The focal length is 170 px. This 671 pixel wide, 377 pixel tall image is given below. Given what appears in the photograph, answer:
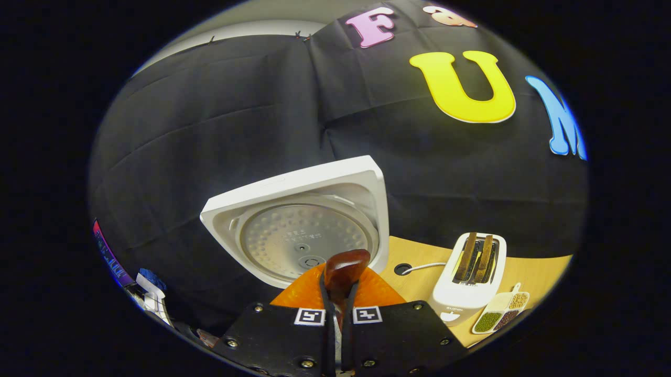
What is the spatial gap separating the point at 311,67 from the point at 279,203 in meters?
0.70

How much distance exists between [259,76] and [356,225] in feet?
3.07

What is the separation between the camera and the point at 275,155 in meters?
0.72

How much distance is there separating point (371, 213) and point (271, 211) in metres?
0.12

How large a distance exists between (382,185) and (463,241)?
27.1 cm

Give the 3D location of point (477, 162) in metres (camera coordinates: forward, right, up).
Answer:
(0.373, 0.423, 0.101)

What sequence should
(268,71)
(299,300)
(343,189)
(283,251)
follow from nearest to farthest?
(299,300), (343,189), (283,251), (268,71)

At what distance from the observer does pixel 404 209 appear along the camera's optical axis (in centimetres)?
59.9

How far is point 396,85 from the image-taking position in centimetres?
44.0

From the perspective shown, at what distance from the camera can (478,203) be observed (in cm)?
40.3

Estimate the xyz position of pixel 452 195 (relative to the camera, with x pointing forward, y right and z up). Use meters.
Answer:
(0.465, 0.381, -0.013)

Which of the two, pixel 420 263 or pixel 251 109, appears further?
pixel 251 109

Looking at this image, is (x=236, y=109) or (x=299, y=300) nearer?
(x=299, y=300)

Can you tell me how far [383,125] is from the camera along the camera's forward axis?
529 millimetres

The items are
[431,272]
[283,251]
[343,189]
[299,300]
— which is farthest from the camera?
[431,272]

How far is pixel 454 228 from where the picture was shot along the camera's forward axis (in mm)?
493

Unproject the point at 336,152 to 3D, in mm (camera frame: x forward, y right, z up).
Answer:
(690, 0, 186)

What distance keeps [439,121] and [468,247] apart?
16.29 inches

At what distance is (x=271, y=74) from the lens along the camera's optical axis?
0.59 metres

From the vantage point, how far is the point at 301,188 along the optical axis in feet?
0.54

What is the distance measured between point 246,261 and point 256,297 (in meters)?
0.90

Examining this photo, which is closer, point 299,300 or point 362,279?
point 299,300

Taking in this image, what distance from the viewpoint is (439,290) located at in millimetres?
194
